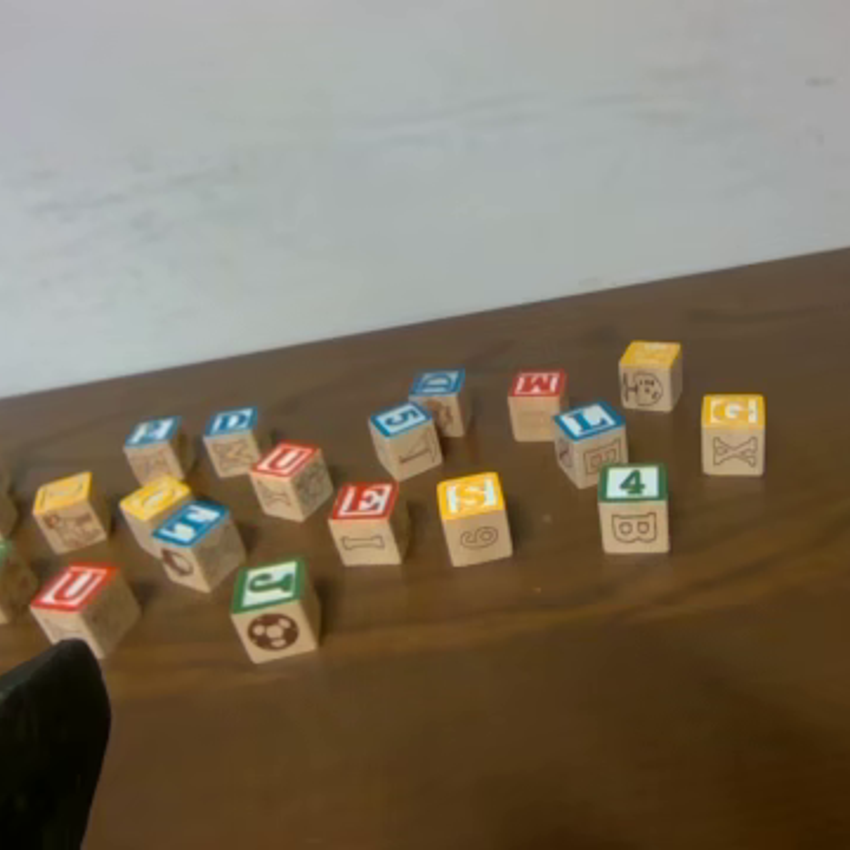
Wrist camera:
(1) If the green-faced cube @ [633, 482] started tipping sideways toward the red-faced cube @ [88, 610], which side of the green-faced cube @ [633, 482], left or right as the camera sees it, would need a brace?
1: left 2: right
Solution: 1
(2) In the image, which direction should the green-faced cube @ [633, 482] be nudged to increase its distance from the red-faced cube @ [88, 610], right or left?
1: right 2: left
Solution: 1
